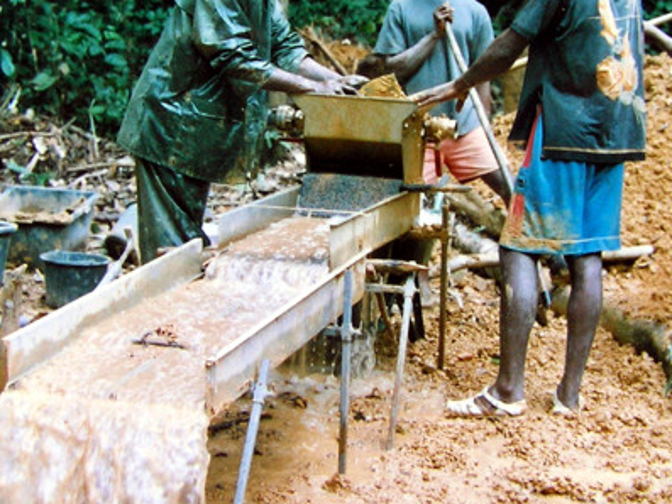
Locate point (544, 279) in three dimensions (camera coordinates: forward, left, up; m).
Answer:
(6.61, -1.29, -0.17)

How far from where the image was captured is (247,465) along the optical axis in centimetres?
343

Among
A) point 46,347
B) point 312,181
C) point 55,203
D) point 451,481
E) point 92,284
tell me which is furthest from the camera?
point 55,203

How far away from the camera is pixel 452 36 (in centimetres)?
615

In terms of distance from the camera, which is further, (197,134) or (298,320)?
(197,134)

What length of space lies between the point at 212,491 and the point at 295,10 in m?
6.88

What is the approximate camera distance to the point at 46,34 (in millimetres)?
9460

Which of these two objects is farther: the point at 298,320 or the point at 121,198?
the point at 121,198

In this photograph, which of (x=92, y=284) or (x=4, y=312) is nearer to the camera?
(x=4, y=312)

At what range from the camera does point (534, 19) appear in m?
4.52

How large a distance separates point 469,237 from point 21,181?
349cm

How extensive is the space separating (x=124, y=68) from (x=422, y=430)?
5943mm

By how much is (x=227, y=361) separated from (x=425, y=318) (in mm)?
3330

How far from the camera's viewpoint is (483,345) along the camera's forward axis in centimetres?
609

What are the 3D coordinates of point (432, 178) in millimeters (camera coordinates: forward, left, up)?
(6158, -560, 427)

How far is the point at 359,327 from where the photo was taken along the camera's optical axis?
18.5 ft

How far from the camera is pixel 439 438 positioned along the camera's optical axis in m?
4.76

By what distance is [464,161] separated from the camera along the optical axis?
6.27 meters

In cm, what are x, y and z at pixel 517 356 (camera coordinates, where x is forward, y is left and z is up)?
(488, -83, -48)

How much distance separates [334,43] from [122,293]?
6152 mm

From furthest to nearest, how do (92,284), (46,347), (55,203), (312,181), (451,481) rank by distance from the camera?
(55,203) > (92,284) > (312,181) > (451,481) > (46,347)

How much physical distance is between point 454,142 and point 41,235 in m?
2.74

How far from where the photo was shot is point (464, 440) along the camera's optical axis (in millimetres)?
4747
